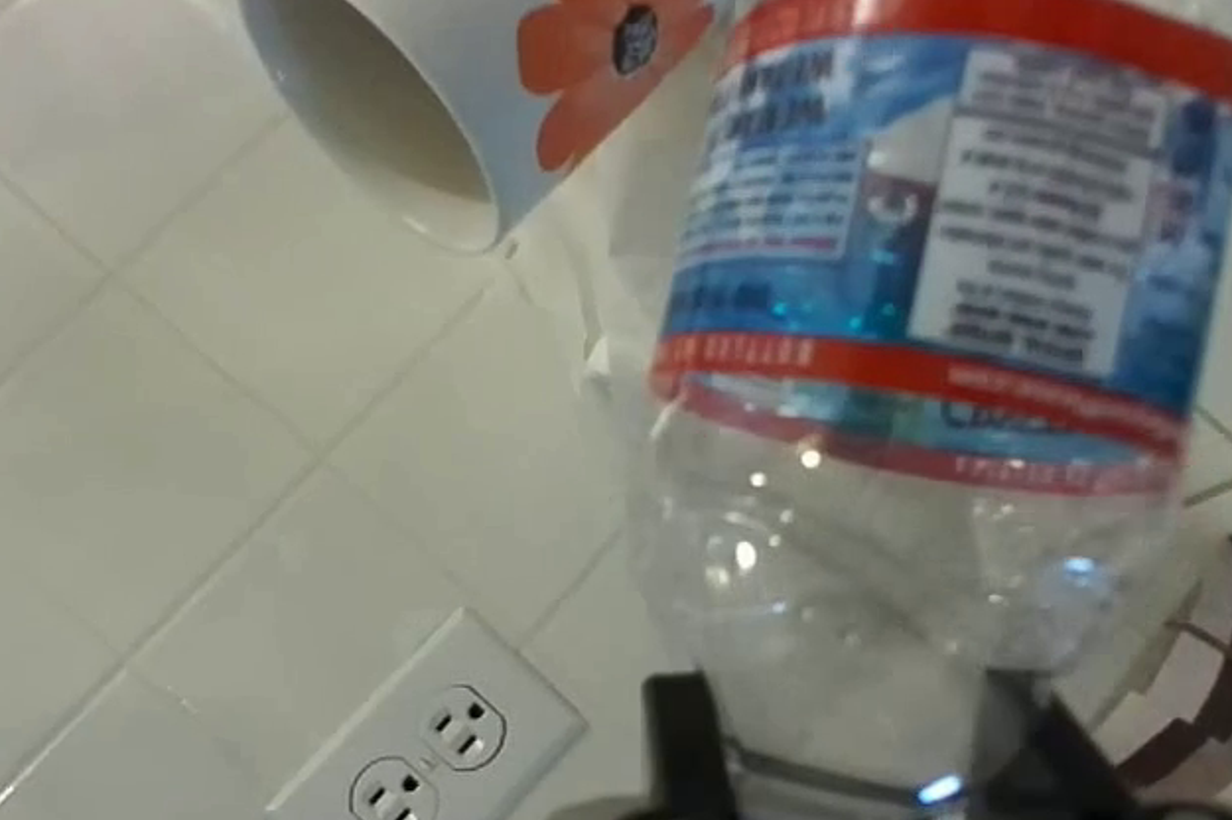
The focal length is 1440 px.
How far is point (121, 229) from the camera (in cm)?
58.5
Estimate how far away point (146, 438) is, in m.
0.569
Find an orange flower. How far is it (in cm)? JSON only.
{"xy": [608, 40], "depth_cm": 32.3}
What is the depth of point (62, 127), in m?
0.589
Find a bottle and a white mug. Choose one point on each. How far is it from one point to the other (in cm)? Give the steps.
Bottle: at (949, 257), depth ≈ 13.3 cm
White mug: at (476, 0), depth ≈ 29.9 cm
Offset in the image plane ≈ 10.7 cm
Depth offset = 29.9 - 13.3 = 16.6 cm
Total distance = √(offset in the image plane² + depth offset²) = √(10.7² + 16.6²) = 19.7 cm
